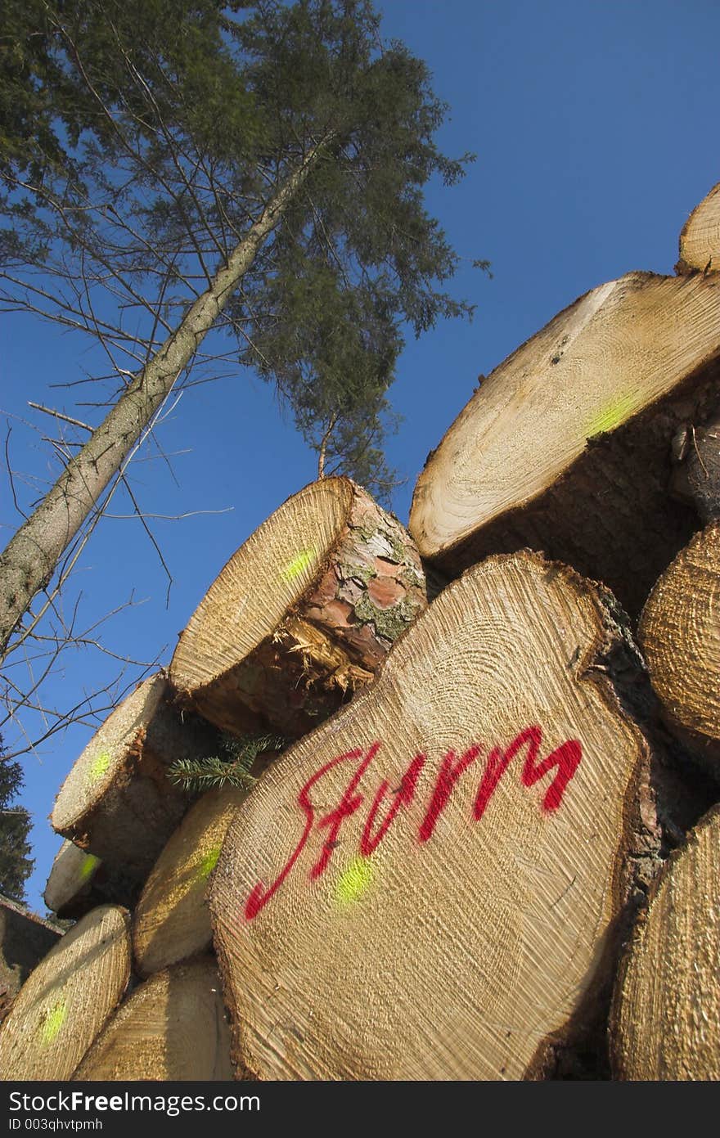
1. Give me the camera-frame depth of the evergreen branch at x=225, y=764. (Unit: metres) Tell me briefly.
1.430 metres.
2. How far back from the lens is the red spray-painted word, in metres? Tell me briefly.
The camera is 1.051 metres from the red spray-painted word.
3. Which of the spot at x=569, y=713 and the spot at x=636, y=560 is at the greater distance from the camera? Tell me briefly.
The spot at x=636, y=560, it's more distant.
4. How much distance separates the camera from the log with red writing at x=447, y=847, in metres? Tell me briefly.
Maybe 0.989 metres.
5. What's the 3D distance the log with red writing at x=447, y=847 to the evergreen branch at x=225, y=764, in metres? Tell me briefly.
Around 0.535 metres, point to point.
